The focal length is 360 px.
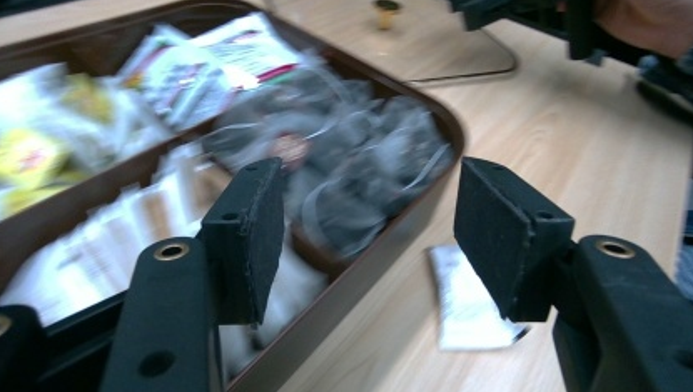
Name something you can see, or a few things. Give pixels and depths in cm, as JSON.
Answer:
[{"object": "white packet", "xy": [470, 302], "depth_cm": 20.7}, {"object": "brown box", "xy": [386, 237], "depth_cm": 16.6}]

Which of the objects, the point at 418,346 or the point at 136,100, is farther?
the point at 136,100

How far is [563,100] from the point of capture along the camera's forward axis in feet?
1.22

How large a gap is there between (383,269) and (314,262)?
0.192 feet

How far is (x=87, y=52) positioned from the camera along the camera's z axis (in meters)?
0.25

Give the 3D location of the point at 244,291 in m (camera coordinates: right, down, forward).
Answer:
(-0.023, 0.021, 0.081)

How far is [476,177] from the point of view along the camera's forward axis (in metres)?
0.10

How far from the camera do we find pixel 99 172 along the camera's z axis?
0.18 meters

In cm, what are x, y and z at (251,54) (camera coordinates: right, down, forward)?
(-7.0, -10.5, 26.7)

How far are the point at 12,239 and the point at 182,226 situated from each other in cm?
7.4

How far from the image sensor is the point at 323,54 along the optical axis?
26.4cm

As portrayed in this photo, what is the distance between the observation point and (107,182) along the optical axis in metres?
0.18

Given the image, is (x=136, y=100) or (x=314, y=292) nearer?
(x=314, y=292)

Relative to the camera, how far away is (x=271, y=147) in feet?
0.63

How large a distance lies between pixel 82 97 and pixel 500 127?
1.047 feet

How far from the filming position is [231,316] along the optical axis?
8.3 centimetres

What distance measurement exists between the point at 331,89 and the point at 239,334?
16.6 cm

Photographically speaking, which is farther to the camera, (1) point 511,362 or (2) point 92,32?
(2) point 92,32
